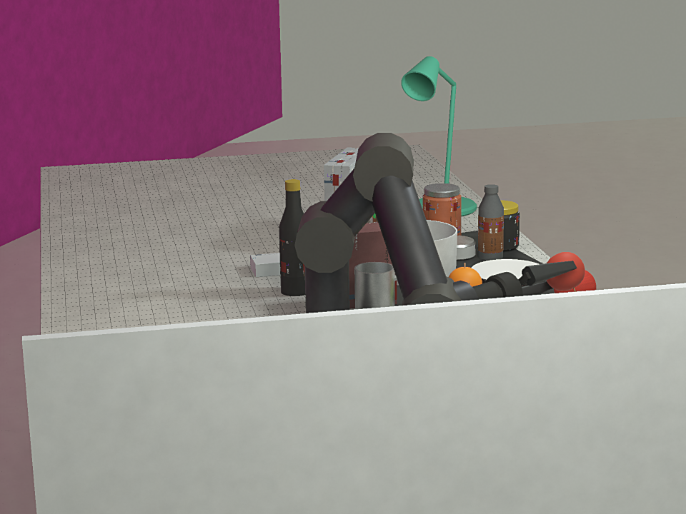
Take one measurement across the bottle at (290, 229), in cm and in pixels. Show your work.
Actual span ~ 23.6 cm
Edge pixels: (290, 179), (292, 295)
Span in the image = sqrt((292 - 290)**2 + (295 - 179)**2) = 116 px
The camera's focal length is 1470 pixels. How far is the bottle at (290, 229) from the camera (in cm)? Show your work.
Depth = focal length * actual span / span in the image = 1470 * 23.6 / 116 = 299.1 cm
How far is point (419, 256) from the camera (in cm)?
246.3
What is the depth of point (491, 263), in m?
3.069
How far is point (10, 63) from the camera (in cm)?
571.6
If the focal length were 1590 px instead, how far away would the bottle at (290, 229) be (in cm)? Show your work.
Depth = focal length * actual span / span in the image = 1590 * 23.6 / 116 = 323.5 cm
